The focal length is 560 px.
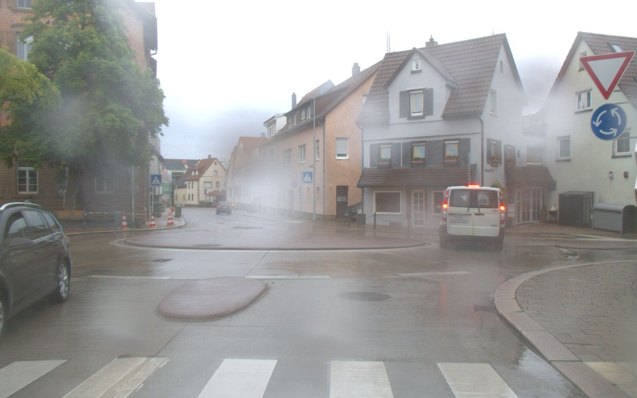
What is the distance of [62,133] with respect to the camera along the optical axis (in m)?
26.9

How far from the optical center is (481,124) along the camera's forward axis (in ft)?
90.3

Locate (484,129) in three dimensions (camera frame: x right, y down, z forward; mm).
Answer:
(8355, -3309, 27743)

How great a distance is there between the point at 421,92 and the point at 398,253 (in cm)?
1639

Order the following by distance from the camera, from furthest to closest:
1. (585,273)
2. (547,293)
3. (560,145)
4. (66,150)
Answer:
1. (66,150)
2. (585,273)
3. (560,145)
4. (547,293)

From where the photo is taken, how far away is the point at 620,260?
13010 mm

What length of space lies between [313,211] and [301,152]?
6.18 metres

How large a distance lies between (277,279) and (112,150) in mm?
21081

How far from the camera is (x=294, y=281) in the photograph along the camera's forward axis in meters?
9.96

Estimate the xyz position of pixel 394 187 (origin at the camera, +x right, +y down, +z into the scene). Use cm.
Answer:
(419, -59, 3052)

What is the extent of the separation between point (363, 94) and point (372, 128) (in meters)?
8.34

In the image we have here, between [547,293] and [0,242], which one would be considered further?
[547,293]

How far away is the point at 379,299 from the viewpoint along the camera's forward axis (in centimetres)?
843

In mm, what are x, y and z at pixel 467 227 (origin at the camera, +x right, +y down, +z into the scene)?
(4274, 771, 15852)

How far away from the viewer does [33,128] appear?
91.2 ft

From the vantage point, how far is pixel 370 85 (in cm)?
3917

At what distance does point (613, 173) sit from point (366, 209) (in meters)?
13.1

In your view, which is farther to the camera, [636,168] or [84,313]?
[636,168]

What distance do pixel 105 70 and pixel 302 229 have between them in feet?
55.7

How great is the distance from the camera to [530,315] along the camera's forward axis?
22.8 feet

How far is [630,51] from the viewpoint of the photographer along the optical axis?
8.94 meters

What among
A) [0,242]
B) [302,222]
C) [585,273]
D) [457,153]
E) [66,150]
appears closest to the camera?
[0,242]

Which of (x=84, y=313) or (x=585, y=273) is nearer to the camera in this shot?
(x=84, y=313)
